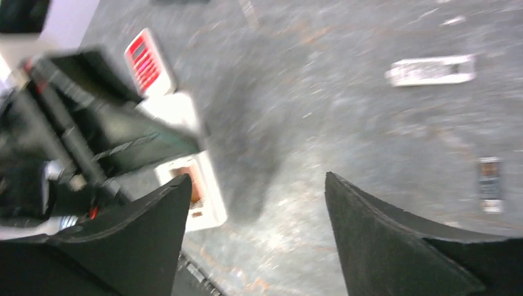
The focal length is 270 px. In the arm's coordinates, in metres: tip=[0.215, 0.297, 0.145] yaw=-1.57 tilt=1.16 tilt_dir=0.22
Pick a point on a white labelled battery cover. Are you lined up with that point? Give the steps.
White labelled battery cover: pixel (438, 70)
Going straight down, the gripper lands at: (320, 192)
Offset right in the image ≈ 0.114 m
Offset up in the image ≈ 0.103 m
Image right, in the arm's axes = (cos(yaw), sin(yaw)) = (cos(-1.57), sin(-1.57)) = (0.001, -1.000)
Image up, in the arm's axes = (-sin(yaw), cos(yaw)) = (1.000, 0.001)
Move = offset right × image right + offset up × image up = 0.114 × (0.001, -1.000) + 0.103 × (1.000, 0.001) = (0.103, -0.114) m
Goal = tip + move = (0.215, 0.297) + (0.103, -0.114) = (0.318, 0.183) m
Length of the move = √(0.103² + (-0.114)²) = 0.154 m
Lined up (within 0.02 m)? 0.154 ≥ 0.02, so no
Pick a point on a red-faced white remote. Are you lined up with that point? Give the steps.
Red-faced white remote: pixel (155, 82)
Going straight down, the gripper lands at: (320, 192)
Offset right in the image ≈ -0.228 m
Offset up in the image ≈ 0.163 m
Image right, in the arm's axes = (cos(yaw), sin(yaw)) = (cos(-1.57), sin(-1.57)) = (0.001, -1.000)
Image up, in the arm's axes = (-sin(yaw), cos(yaw)) = (1.000, 0.001)
Move = offset right × image right + offset up × image up = -0.228 × (0.001, -1.000) + 0.163 × (1.000, 0.001) = (0.163, 0.228) m
Goal = tip + move = (0.215, 0.297) + (0.163, 0.228) = (0.378, 0.525) m
Length of the move = √(0.163² + 0.228²) = 0.280 m
Lined up (within 0.02 m)? 0.280 ≥ 0.02, so no
